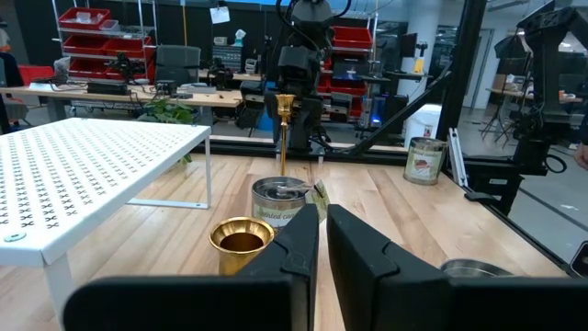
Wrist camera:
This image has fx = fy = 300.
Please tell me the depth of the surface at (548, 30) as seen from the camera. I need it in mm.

~671 mm

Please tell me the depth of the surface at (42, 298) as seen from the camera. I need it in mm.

~297 mm

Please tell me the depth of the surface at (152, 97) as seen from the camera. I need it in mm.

~2007 mm

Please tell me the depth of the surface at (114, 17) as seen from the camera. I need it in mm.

~4222 mm

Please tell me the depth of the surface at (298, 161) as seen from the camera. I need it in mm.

~747 mm

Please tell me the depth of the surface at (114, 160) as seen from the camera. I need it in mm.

~295 mm

